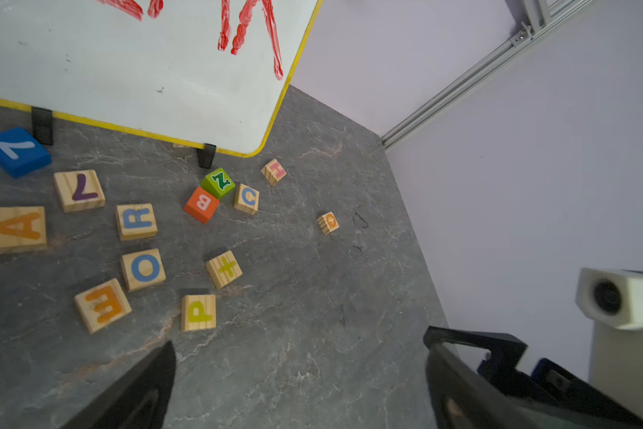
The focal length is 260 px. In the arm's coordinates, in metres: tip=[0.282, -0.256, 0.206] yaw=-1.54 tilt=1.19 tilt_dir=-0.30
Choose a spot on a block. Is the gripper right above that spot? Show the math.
Block: at (13, 148)
Spot straight below the gripper: (149, 387)
Offset right in the picture: about -0.155 m
Offset up in the picture: about 0.153 m
Picture right, in the arm's axes = (cos(yaw), sin(yaw)) = (cos(-1.54), sin(-1.54)) = (0.031, -1.000)
Picture up, in the arm's axes = (-sin(yaw), cos(yaw)) = (1.000, 0.031)
Move = offset right * picture right + offset up * picture up = -0.155 * (0.031, -1.000) + 0.153 * (1.000, 0.031) = (0.148, 0.160) m
Target = tip + move = (0.282, -0.256) + (0.148, 0.160) = (0.430, -0.096) m
Length of the move = sqrt(0.148^2 + 0.160^2) = 0.218 m
Lined up (within 0.02 m)? 0.218 >= 0.02, so no
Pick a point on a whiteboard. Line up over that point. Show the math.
Whiteboard: at (51, 49)
Spot straight below the gripper: (149, 387)
Offset right in the picture: about -0.157 m
Offset up in the picture: about 0.215 m
Picture right, in the arm's axes = (cos(yaw), sin(yaw)) = (cos(-1.54), sin(-1.54)) = (0.031, -1.000)
Picture up, in the arm's axes = (-sin(yaw), cos(yaw)) = (1.000, 0.031)
Move = offset right * picture right + offset up * picture up = -0.157 * (0.031, -1.000) + 0.215 * (1.000, 0.031) = (0.210, 0.164) m
Target = tip + move = (0.282, -0.256) + (0.210, 0.164) = (0.492, -0.092) m
Length of the move = sqrt(0.210^2 + 0.164^2) = 0.266 m
Lined up before moving (within 0.02 m)? 0.266 >= 0.02, so no
